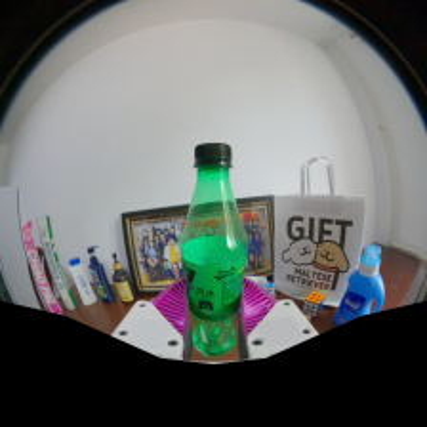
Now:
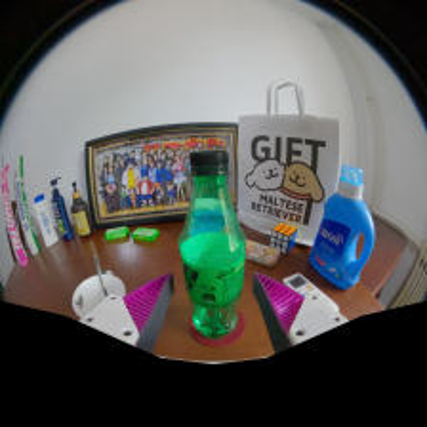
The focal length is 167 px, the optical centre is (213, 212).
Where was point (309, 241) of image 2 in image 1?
[335, 302]
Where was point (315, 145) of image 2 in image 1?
[343, 225]
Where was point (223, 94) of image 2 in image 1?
[254, 163]
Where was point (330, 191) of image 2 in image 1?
[354, 264]
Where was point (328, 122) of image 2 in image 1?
[356, 202]
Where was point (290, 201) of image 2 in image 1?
[321, 273]
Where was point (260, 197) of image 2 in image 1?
[294, 270]
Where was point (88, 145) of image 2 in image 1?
[125, 217]
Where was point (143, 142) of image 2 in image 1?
[183, 218]
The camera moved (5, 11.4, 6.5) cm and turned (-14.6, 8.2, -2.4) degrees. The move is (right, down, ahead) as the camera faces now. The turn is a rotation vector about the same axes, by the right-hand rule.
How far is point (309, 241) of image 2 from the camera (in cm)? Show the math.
Same point in image 1: (335, 302)
Lens distortion: too large to triangulate
Estimated depth ≈ 39.7 cm
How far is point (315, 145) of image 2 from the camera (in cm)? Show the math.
Same point in image 1: (343, 225)
Lens distortion: too large to triangulate
Estimated depth ≈ 31.9 cm
